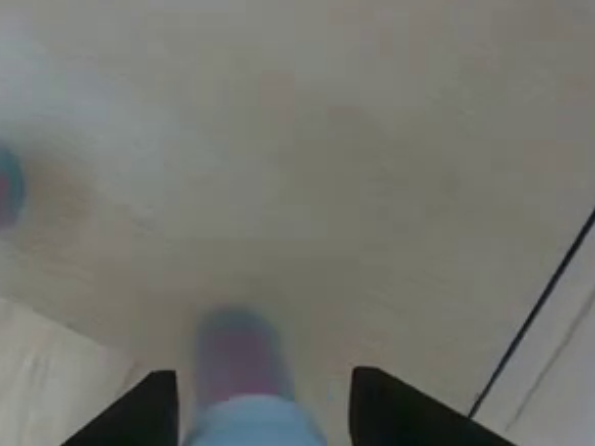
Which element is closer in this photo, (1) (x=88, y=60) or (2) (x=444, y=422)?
(2) (x=444, y=422)

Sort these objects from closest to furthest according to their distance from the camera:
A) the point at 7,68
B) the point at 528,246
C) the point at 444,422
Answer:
1. the point at 444,422
2. the point at 7,68
3. the point at 528,246

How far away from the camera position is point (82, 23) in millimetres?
145

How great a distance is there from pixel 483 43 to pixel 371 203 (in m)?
0.042

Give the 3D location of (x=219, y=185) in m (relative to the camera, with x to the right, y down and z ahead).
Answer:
(-0.018, -0.008, 0.152)

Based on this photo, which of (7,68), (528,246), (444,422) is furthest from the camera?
(528,246)

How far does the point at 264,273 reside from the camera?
0.156 metres

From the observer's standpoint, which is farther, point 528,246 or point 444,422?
point 528,246

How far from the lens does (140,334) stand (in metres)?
0.153

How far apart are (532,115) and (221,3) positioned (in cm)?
7.4

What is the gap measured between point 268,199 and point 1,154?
0.199 ft

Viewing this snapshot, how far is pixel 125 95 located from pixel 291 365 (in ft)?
0.242

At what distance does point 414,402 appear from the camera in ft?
0.299

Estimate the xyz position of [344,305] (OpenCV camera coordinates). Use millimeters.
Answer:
(11, 20, 159)

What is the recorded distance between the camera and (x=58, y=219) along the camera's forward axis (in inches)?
5.82

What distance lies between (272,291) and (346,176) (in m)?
0.031

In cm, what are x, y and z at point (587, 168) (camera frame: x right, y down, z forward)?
(6.5, -1.2, 16.4)

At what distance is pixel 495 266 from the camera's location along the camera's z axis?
16.3 cm

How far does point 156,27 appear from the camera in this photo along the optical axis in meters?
0.147

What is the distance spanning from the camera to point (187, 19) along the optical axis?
14.8 centimetres

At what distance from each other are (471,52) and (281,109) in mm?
44

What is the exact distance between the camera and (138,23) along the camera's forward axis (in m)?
0.146
